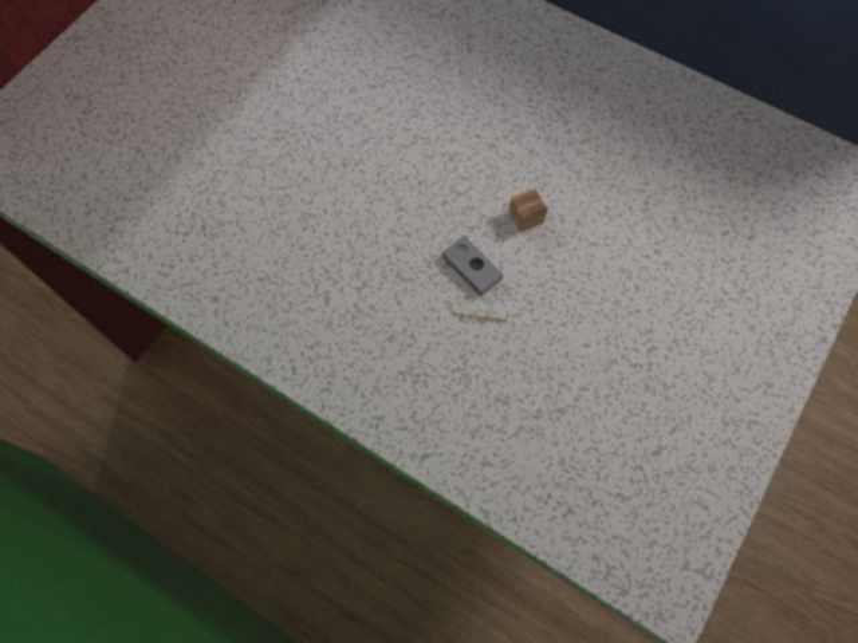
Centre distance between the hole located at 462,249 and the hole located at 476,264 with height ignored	0.025 m
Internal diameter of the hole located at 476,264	0.017 m
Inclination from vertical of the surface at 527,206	89 degrees
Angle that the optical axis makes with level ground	67 degrees
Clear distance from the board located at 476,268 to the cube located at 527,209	0.058 m
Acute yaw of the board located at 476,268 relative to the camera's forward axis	41 degrees
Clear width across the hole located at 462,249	0.013 m
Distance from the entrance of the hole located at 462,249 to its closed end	0.003 m
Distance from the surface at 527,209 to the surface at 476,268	0.090 m
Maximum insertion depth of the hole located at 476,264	0.012 m
